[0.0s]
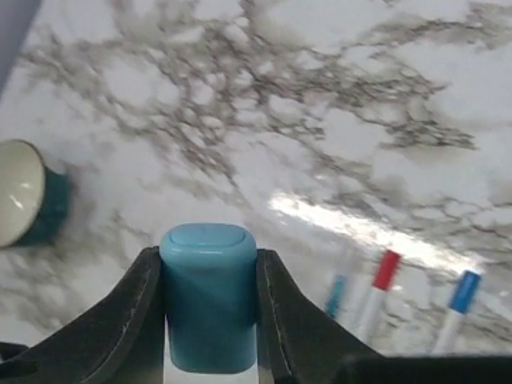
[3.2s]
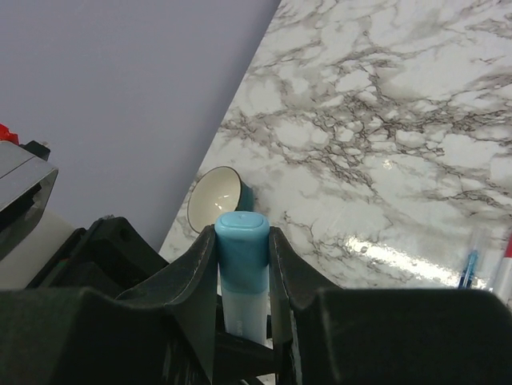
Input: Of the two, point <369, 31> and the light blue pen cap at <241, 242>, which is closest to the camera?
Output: the light blue pen cap at <241, 242>
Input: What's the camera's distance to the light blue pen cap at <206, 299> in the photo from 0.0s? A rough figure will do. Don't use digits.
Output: thirteen centimetres
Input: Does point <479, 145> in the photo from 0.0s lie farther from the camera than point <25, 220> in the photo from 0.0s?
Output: no
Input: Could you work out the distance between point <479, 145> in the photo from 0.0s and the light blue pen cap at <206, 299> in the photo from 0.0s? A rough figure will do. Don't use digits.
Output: thirty-five centimetres
